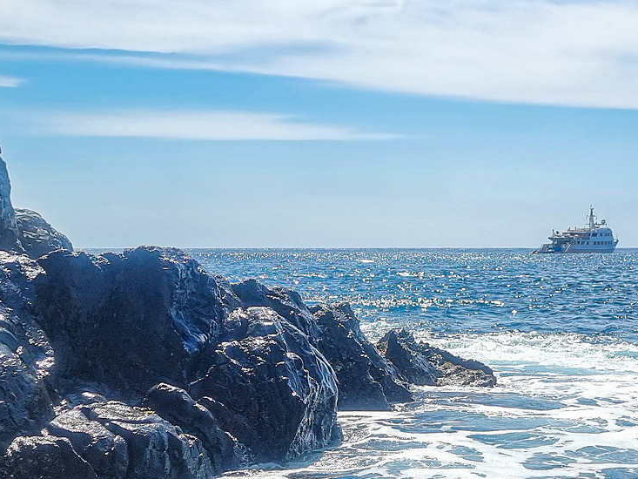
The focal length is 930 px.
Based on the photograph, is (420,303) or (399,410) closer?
(399,410)

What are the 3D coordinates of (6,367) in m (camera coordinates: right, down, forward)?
(-4.16, 1.74, 13.30)

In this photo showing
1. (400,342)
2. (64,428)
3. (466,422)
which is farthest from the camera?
(400,342)

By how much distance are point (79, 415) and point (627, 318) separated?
32.0 metres

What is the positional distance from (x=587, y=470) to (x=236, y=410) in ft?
18.7

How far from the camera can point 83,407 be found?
13779 mm

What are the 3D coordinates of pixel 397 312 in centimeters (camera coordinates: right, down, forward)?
(400, 364, 4657)

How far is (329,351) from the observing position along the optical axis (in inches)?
849

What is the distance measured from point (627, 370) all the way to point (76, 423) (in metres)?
17.0

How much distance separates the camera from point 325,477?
46.2 ft

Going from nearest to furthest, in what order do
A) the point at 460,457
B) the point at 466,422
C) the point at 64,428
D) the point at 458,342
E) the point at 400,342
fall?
the point at 64,428 < the point at 460,457 < the point at 466,422 < the point at 400,342 < the point at 458,342

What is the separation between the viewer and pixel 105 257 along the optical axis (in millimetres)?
16805

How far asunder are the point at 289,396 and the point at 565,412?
22.4ft

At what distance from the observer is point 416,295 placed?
58659mm

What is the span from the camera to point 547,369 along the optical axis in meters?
25.7

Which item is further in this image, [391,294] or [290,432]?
[391,294]

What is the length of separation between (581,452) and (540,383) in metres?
7.69

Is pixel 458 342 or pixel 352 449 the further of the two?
pixel 458 342

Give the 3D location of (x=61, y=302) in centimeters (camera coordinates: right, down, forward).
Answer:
(-412, 103, 1585)

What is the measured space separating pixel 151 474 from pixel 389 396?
28.1ft

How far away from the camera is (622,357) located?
92.3 feet

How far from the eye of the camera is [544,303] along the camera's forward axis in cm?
4989

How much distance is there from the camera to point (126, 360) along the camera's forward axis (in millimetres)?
15534
